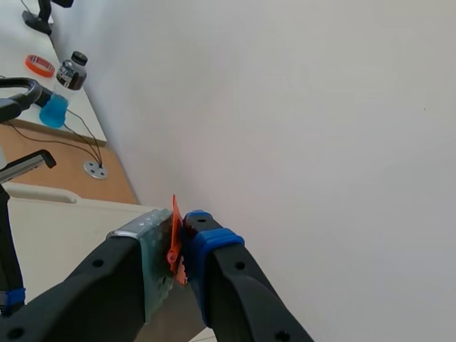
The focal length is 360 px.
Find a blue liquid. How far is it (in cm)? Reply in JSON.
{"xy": [52, 115], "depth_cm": 99.6}
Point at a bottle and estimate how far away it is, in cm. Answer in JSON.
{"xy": [72, 74], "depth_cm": 92.2}
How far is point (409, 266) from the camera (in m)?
0.553
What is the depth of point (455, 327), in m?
0.508
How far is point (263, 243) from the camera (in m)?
0.740
